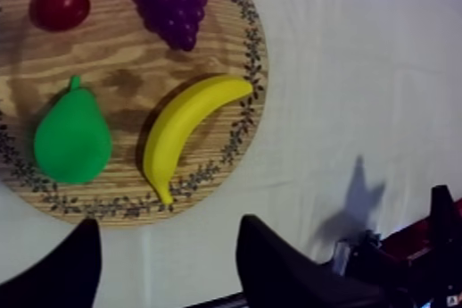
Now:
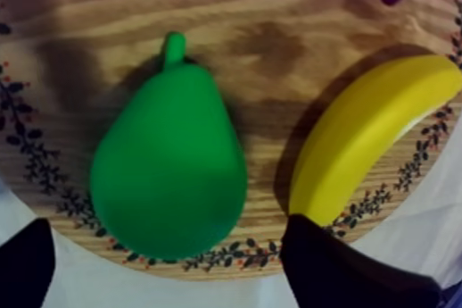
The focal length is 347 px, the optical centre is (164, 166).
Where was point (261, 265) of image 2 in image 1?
[136, 216]
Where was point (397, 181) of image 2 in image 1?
[221, 158]
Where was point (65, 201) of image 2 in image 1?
[16, 168]
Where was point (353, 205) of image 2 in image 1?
[191, 174]
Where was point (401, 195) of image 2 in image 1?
[228, 168]
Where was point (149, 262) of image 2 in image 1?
[64, 212]
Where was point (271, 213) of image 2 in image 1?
[135, 179]
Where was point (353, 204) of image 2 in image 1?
[191, 174]
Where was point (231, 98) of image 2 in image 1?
[104, 109]
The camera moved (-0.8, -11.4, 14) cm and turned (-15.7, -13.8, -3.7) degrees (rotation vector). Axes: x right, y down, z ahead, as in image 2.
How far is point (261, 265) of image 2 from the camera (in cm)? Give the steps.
In image 1: (136, 216)
Lens distortion: too large to triangulate
Estimated depth ≈ 22.1 cm
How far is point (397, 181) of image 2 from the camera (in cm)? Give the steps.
In image 1: (221, 158)
Lens distortion: too large to triangulate
Estimated depth ≈ 20.2 cm
